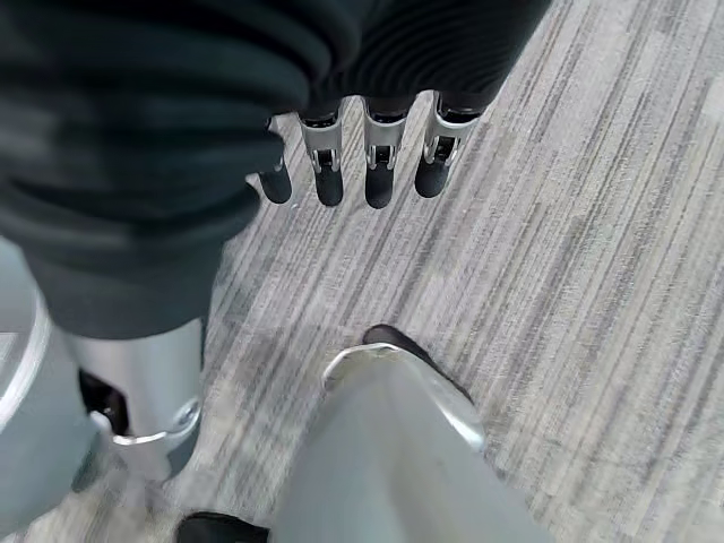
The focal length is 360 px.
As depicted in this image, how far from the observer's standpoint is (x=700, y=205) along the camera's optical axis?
0.471 meters

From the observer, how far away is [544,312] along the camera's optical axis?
488mm

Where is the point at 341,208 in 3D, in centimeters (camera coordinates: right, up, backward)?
(-0.7, 12.2, -53.6)

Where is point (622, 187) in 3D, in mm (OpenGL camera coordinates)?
(376, 139, -486)

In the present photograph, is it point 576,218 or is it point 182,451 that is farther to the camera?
point 576,218

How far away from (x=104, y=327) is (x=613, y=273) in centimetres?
57.9

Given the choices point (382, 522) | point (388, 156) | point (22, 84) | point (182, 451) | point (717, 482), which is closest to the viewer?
point (22, 84)

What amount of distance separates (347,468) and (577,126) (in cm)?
56.5

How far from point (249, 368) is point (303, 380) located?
0.086 m

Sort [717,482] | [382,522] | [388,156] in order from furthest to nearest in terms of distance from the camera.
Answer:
[717,482]
[388,156]
[382,522]

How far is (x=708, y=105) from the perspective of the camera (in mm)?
478

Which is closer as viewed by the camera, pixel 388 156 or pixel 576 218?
pixel 388 156

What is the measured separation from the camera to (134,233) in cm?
5.4

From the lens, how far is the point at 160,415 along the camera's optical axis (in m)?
0.080

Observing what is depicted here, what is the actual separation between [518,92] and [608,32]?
5.91 inches

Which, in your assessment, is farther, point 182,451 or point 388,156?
point 388,156

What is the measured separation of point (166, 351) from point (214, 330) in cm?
50.9

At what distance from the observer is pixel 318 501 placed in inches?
5.61

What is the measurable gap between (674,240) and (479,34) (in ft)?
1.865

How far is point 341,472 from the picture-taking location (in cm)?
15.1

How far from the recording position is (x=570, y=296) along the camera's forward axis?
485 millimetres

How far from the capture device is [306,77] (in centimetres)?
6.5

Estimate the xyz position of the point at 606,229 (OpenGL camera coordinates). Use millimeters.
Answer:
(353, 82, -485)
